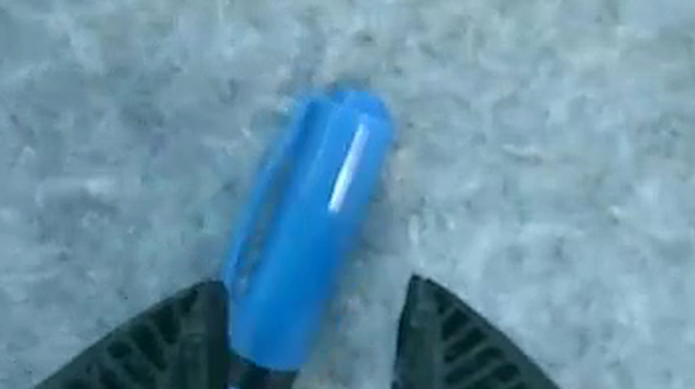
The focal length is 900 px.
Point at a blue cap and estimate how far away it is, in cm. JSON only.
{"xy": [322, 168], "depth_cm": 12.8}
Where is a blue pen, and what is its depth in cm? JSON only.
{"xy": [296, 238], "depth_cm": 12.9}
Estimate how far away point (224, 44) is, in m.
0.14
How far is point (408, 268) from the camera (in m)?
0.14
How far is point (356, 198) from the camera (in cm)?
12.9
